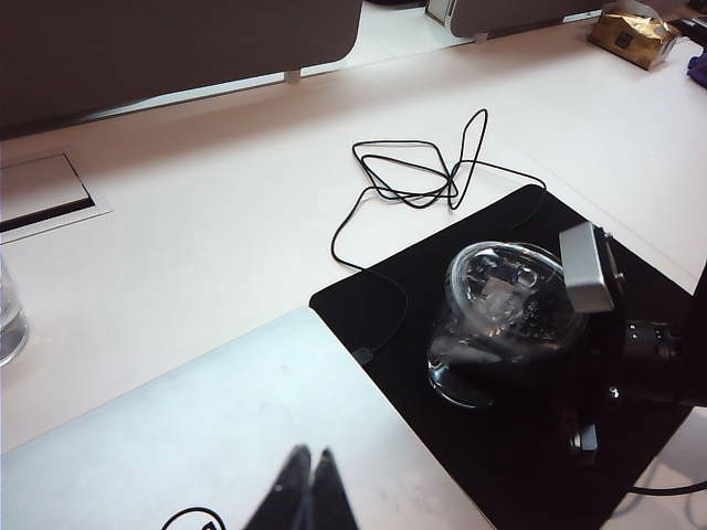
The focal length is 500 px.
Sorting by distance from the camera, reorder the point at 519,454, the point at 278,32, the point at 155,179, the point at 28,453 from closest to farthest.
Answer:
the point at 28,453 < the point at 519,454 < the point at 155,179 < the point at 278,32

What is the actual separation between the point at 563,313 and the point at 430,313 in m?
0.154

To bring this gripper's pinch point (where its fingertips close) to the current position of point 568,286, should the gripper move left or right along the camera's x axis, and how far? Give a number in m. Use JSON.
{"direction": "right", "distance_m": 0.133}

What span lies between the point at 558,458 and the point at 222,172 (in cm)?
44.3

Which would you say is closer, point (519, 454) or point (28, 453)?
point (28, 453)

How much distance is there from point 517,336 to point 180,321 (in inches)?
10.96

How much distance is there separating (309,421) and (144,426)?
115 millimetres

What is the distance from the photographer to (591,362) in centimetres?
33.9

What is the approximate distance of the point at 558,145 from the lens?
2.404ft

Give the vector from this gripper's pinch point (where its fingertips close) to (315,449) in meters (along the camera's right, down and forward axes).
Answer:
(-0.025, 0.093, 0.263)

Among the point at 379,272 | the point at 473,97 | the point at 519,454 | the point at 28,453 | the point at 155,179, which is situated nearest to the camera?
the point at 28,453

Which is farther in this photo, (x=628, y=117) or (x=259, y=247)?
(x=628, y=117)

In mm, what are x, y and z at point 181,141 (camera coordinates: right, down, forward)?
(-216, -148, 599)

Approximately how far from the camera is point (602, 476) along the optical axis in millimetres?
396

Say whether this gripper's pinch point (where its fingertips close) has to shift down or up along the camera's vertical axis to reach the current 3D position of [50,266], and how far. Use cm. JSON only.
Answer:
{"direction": "up", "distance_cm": 3.8}

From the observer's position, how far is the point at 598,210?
641mm

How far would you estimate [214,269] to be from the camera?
0.477 metres

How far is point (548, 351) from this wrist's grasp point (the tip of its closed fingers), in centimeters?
27.2

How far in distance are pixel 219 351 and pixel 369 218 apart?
238 mm

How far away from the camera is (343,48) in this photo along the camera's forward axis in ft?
2.399

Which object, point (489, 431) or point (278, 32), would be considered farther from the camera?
point (278, 32)

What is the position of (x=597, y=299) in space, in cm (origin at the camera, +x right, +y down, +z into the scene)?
(13.9, 2.0, 30.0)

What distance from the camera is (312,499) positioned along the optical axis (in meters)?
0.334

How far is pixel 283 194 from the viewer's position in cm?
56.4

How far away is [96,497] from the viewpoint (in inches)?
12.43

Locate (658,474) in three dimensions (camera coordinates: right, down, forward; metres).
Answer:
(0.240, 0.169, 0.408)

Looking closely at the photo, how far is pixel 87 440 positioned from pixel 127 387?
0.054 m
